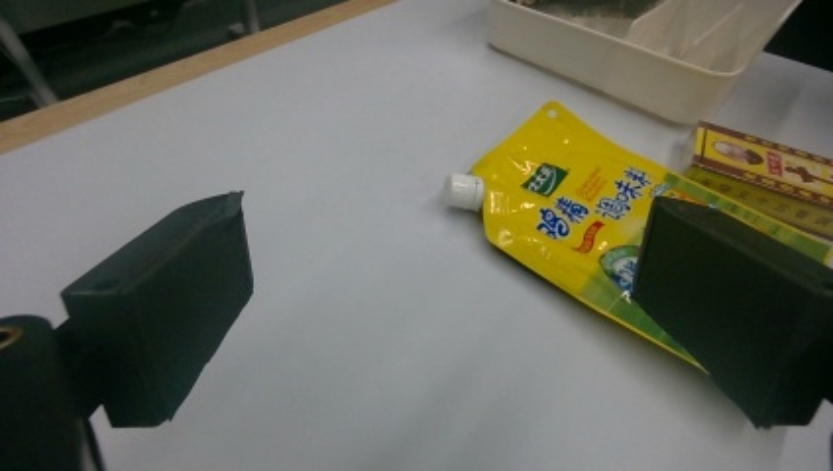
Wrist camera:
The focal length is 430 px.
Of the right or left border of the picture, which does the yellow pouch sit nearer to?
right
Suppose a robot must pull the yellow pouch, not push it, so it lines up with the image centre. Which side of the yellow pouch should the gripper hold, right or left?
left
